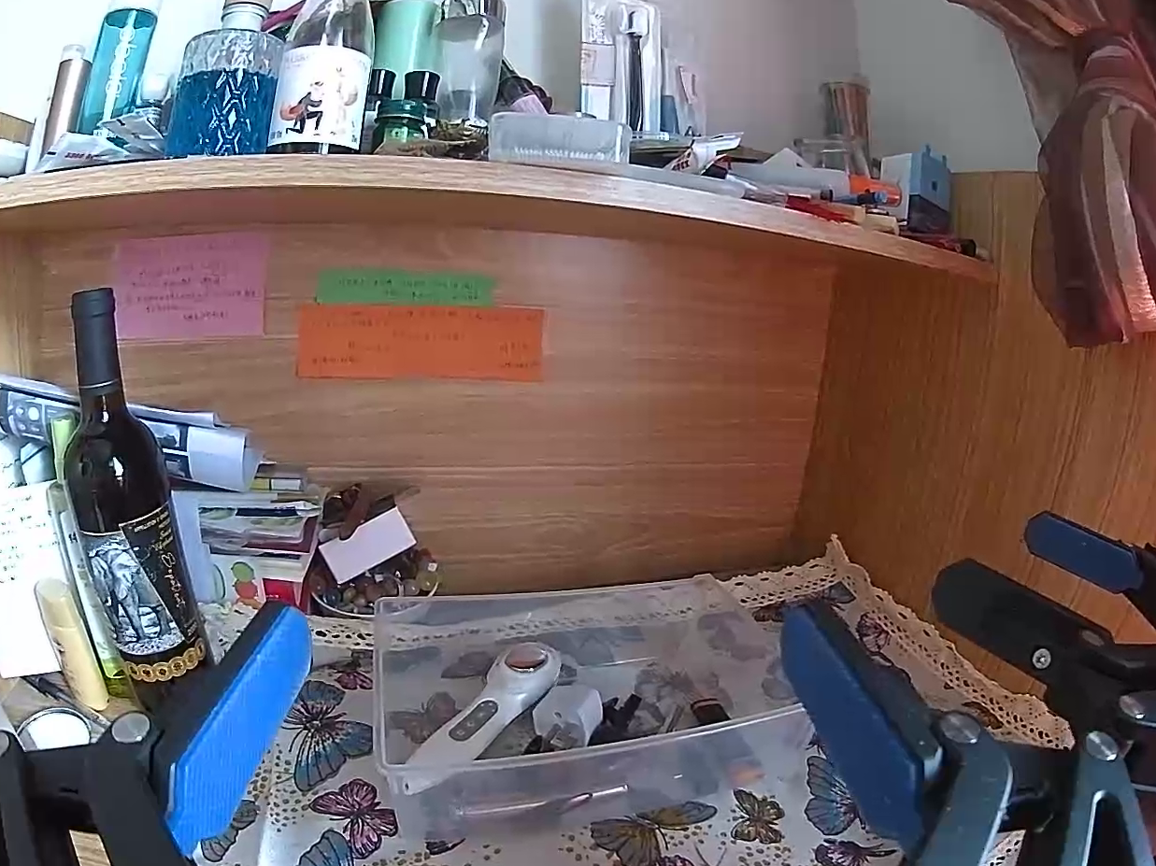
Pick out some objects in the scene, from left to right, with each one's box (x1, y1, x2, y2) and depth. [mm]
dark wine bottle: [64, 288, 207, 711], 254 mm
pink paper note: [114, 234, 268, 340], 393 mm
orange paper note: [297, 304, 544, 382], 446 mm
green paper note: [316, 268, 496, 306], 437 mm
clear plastic box: [376, 576, 810, 839], 367 mm
white handheld device: [403, 642, 561, 793], 365 mm
clear plastic box: [489, 111, 632, 166], 228 mm
small blue box: [881, 146, 950, 234], 366 mm

